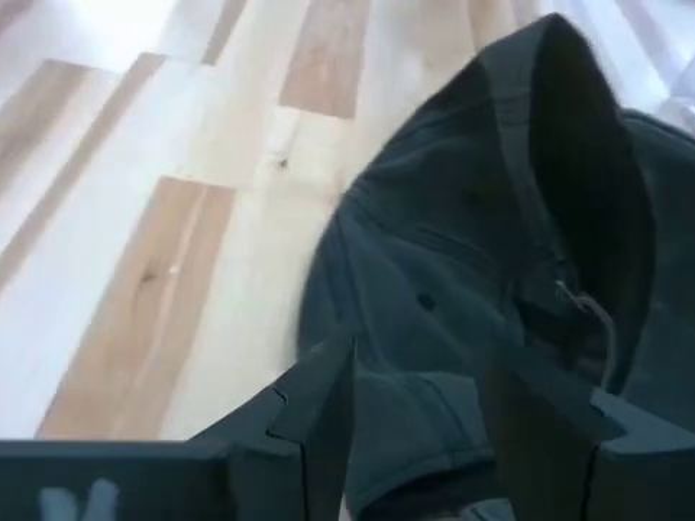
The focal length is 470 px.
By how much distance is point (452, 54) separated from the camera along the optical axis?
1.185 feet

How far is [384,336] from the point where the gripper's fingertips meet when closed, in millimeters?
84

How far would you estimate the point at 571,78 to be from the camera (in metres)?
0.169

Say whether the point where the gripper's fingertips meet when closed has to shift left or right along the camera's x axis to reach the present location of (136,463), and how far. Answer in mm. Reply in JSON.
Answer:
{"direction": "left", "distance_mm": 32}

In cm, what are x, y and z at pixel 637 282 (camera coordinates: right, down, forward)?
(11.9, 0.9, 18.6)

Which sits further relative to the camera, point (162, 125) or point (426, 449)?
point (162, 125)

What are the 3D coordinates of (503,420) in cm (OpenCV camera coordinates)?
(2.9, 3.0, 8.6)

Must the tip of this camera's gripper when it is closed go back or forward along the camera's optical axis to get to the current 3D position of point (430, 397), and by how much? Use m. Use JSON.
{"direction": "forward", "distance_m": 0.045}

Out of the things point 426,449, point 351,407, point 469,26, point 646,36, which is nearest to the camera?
point 351,407

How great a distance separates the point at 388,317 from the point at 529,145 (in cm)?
8.7

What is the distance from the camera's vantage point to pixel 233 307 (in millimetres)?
197

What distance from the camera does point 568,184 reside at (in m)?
0.187

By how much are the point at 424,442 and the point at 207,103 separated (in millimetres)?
223

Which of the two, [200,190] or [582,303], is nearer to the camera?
[582,303]

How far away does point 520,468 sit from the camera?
0.258 feet

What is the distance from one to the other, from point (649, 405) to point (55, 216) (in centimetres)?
26.2

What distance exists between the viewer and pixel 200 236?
21.6cm

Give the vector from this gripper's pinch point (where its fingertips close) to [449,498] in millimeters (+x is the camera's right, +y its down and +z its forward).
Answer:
(14, 52, 30)

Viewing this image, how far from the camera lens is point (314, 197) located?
0.798 ft

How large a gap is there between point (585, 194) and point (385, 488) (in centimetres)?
13.7

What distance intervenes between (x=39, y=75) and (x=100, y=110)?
44 mm

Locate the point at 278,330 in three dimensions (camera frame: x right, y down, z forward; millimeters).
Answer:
(-28, 29, 193)

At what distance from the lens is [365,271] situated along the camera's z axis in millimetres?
205

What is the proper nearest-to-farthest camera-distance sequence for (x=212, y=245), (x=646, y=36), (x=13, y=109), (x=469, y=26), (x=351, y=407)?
(x=351, y=407), (x=212, y=245), (x=13, y=109), (x=469, y=26), (x=646, y=36)

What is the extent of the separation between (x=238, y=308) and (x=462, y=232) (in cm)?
11.2

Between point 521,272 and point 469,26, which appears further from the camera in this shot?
point 469,26

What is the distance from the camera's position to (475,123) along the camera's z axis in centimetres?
22.1
